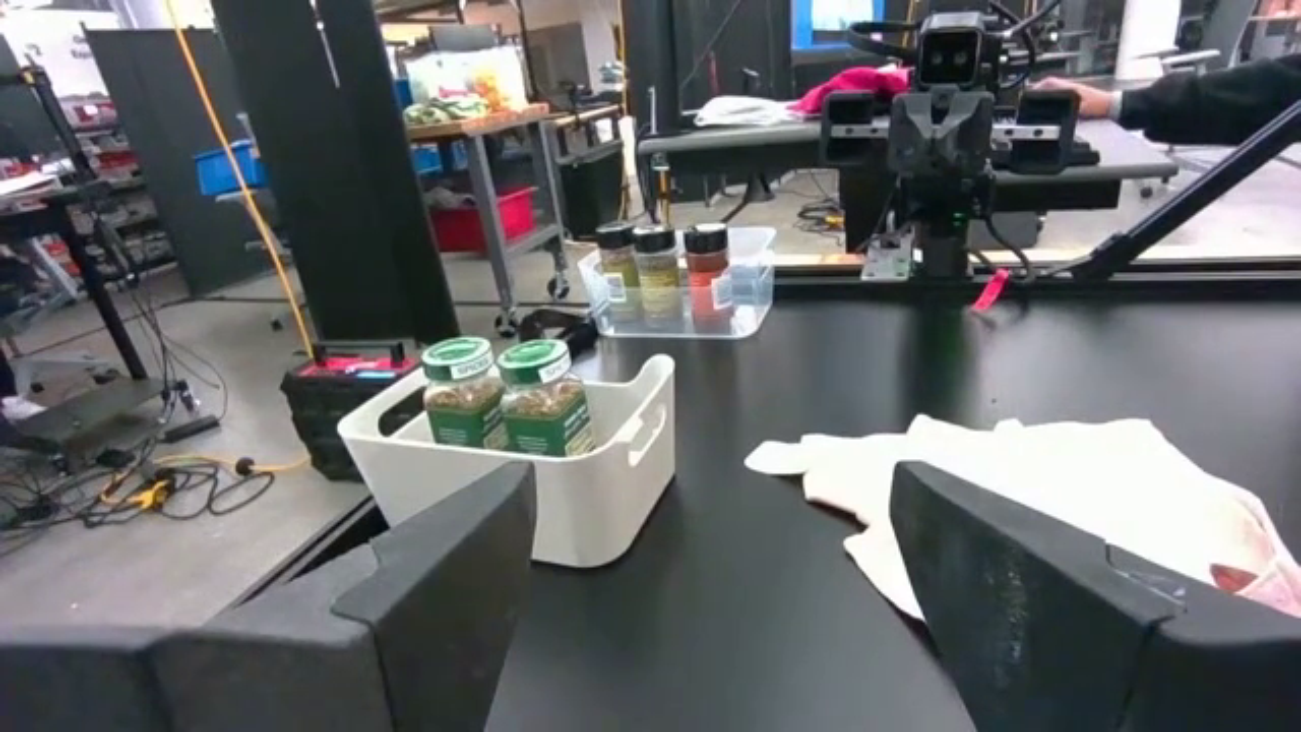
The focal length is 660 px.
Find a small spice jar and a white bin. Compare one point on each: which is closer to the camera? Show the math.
Small spice jar: at (706, 236), depth ≈ 65.4 cm
White bin: at (602, 486), depth ≈ 36.1 cm
Compare the depths: 36.1 < 65.4
Answer: white bin
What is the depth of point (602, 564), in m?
0.388
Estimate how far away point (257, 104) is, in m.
2.855
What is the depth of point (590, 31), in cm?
487.2
